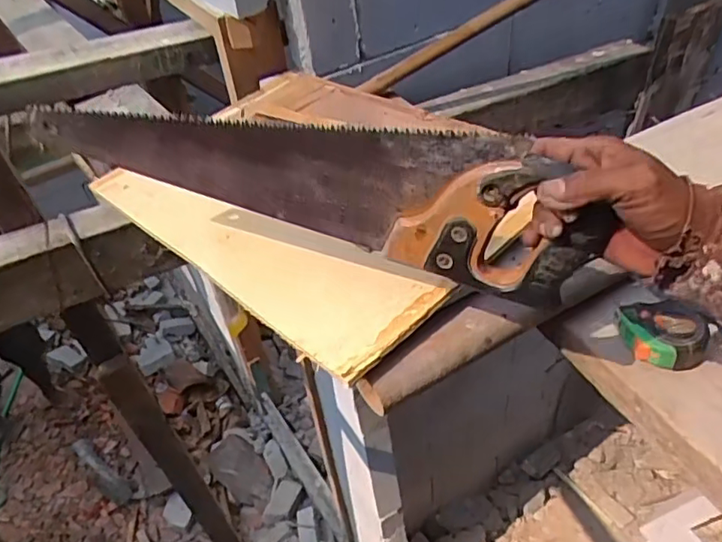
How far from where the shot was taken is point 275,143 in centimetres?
44.4

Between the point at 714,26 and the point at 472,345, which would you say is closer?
the point at 472,345

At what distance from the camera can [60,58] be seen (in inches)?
41.15

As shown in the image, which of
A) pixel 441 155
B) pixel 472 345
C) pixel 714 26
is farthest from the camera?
pixel 714 26

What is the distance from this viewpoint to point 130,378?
3.665 feet

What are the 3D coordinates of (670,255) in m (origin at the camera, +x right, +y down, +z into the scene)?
(0.184, -0.009, 0.349)

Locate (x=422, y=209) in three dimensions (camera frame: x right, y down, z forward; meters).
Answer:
(0.044, -0.044, 0.423)

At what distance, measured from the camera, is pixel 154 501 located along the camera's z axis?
8.427ft

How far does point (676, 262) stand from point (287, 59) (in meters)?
0.822

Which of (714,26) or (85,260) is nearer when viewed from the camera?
(85,260)

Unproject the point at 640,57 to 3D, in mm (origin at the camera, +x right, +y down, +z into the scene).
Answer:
(606, -463, 1271)

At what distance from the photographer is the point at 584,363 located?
62.7 centimetres

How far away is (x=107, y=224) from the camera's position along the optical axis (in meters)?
0.883

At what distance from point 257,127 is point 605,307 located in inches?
16.21

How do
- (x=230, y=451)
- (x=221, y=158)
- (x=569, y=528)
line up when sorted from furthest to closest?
(x=230, y=451) → (x=569, y=528) → (x=221, y=158)

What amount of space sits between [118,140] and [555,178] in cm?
36.2

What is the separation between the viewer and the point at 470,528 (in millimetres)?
2265

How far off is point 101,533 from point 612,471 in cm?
216.8

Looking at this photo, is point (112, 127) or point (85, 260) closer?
point (112, 127)

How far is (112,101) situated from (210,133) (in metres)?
0.694

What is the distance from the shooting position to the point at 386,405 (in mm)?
517

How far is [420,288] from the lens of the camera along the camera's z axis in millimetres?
553

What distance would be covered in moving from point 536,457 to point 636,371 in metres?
2.026
